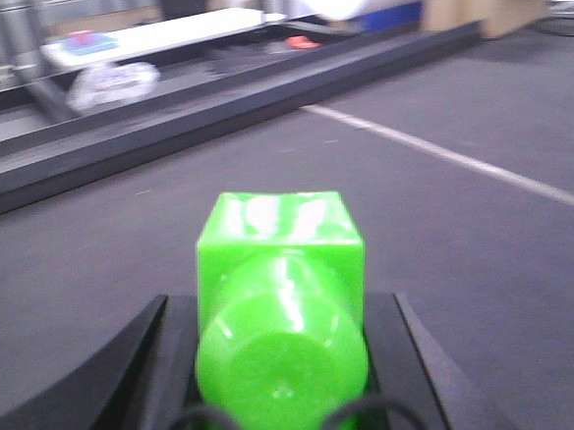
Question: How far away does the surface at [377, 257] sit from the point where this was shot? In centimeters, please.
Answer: 69.3 cm

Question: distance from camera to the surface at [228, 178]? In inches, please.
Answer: 35.9 in

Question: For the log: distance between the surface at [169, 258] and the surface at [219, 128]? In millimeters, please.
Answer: 393 mm

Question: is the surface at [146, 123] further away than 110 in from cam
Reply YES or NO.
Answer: NO

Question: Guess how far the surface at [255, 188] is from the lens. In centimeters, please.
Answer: 87.3 cm

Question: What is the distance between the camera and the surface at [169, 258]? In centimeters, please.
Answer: 72.4 cm

